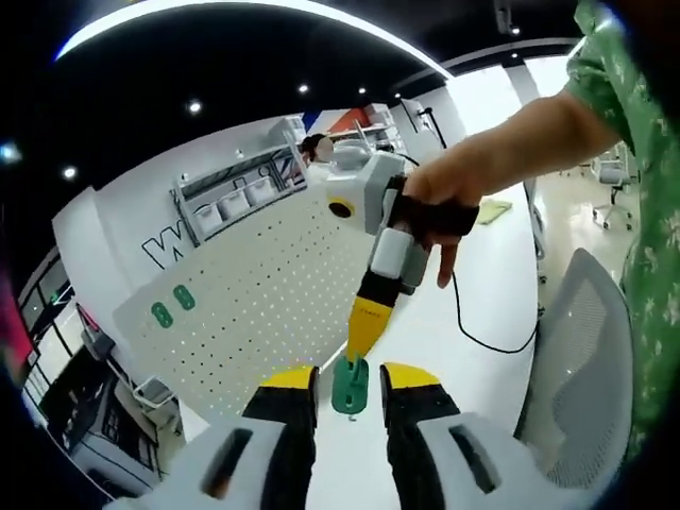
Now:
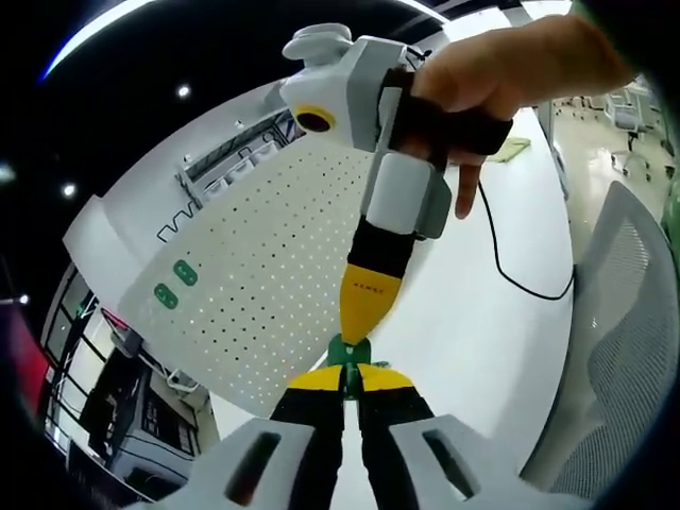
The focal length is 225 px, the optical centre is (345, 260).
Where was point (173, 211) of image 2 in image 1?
[161, 226]
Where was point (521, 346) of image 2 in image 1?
[481, 391]
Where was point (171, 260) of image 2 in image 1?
[172, 283]
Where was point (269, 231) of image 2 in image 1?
[264, 272]
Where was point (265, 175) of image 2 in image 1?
[266, 221]
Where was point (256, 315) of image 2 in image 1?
[243, 345]
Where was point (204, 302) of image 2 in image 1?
[198, 326]
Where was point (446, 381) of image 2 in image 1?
hidden
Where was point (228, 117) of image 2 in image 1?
[231, 143]
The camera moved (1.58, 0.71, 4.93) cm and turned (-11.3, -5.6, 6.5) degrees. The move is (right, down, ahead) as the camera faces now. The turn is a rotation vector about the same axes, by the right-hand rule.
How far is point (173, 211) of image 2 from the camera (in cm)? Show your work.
Match in image 1: (161, 226)
Lens distortion: too large to triangulate
Depth by eye ≈ 198.5 cm
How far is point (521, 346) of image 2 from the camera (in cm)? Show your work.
Match in image 1: (481, 391)
Lens distortion: too large to triangulate
Depth by eye ≈ 23.0 cm
